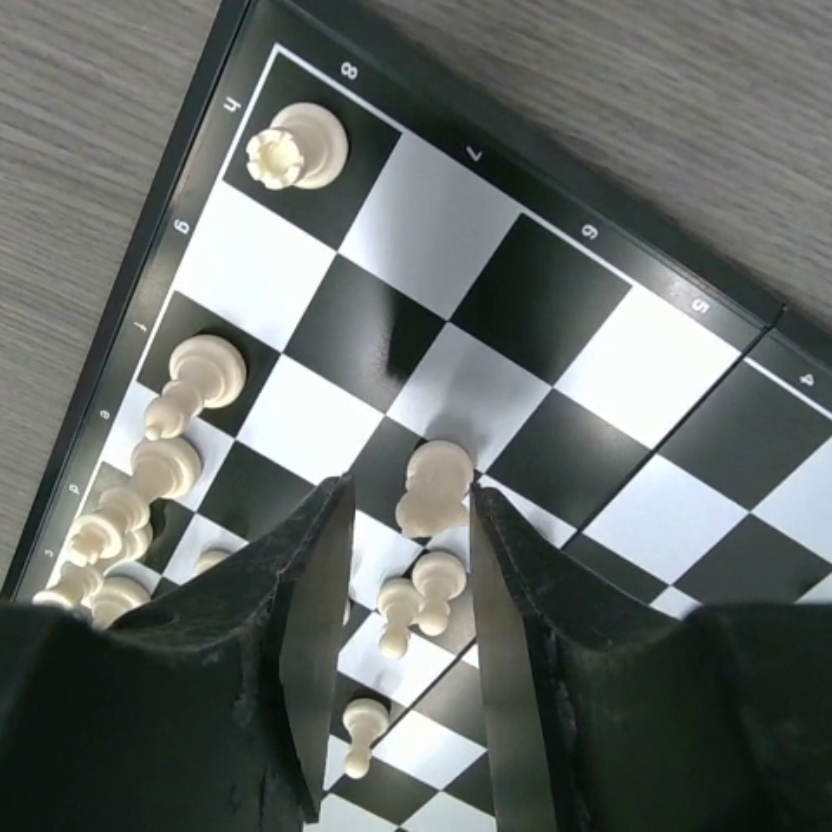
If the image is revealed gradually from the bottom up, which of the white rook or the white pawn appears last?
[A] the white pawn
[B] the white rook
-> B
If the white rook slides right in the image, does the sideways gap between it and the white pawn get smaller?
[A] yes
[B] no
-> A
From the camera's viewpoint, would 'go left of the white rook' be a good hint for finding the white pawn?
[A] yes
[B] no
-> B
